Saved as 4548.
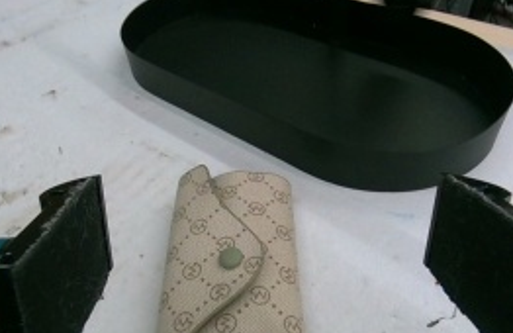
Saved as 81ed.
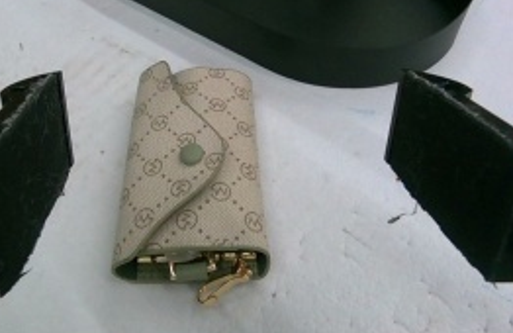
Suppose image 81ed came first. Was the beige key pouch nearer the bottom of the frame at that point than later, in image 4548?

No

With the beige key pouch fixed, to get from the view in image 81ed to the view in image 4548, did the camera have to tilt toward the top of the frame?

Yes

